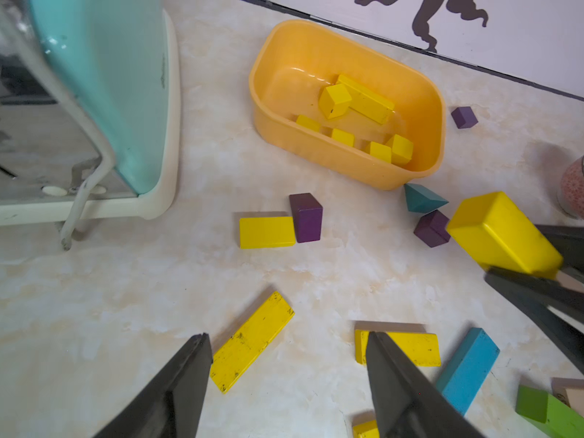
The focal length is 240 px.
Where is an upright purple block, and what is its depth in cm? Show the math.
Position in the image: (306, 218)
Edge pixels: (304, 193), (311, 241)
Span in pixels = sqrt((311 - 304)**2 + (241 - 193)**2) = 49 px
Real span ~ 5.4 cm
Distance = focal length * real span / span in pixels = 240 * 5.4 / 49 = 26.4 cm
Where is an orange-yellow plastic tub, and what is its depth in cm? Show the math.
Position in the image: (332, 164)
Edge pixels: (323, 166), (375, 51)
Span in pixels = sqrt((375 - 323)**2 + (166 - 51)**2) = 126 px
Real span ~ 16.8 cm
Distance = focal length * real span / span in pixels = 240 * 16.8 / 126 = 32.0 cm
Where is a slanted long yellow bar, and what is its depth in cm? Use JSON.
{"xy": [252, 341], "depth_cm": 23.0}
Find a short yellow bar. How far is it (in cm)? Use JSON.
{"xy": [266, 232], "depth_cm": 26.8}
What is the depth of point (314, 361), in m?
0.25
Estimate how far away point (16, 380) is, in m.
0.20
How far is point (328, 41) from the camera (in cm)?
33.2
